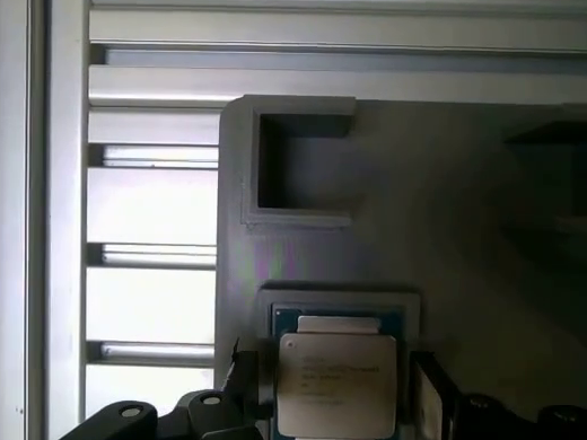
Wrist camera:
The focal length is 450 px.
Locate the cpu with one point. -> (338, 385)
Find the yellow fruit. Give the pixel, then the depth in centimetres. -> I can't see the yellow fruit here.
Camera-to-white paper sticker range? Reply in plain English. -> No white paper sticker in view, so I can't say.
